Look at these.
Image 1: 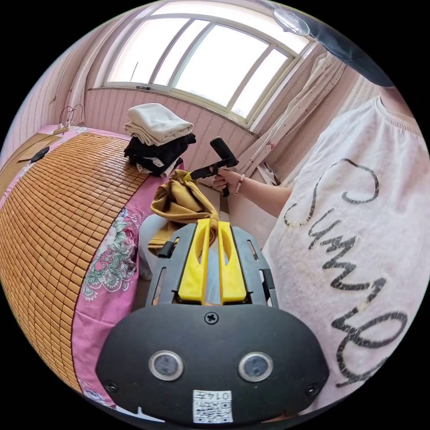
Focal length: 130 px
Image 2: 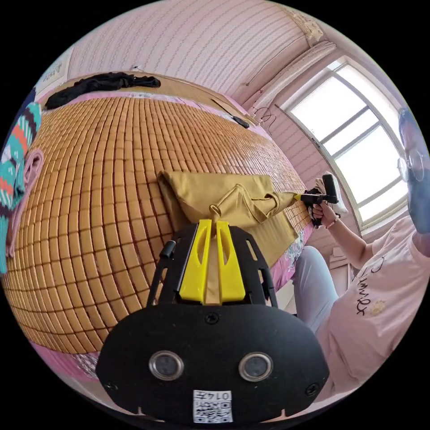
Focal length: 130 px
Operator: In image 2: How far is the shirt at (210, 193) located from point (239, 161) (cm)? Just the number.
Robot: 27.7
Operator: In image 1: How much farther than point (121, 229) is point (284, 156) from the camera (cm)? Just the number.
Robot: 80.9
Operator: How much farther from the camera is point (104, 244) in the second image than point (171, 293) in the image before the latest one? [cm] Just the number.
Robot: 9.6
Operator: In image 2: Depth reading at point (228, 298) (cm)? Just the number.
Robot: 6.0
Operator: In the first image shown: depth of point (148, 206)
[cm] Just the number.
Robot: 43.7
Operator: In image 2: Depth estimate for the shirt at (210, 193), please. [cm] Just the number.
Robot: 32.7
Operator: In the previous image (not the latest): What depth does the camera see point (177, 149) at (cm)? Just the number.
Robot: 54.9
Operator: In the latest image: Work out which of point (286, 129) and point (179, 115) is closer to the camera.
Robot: point (179, 115)
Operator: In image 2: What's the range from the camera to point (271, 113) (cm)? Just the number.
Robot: 145.0
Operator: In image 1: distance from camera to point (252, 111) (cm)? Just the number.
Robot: 108.1
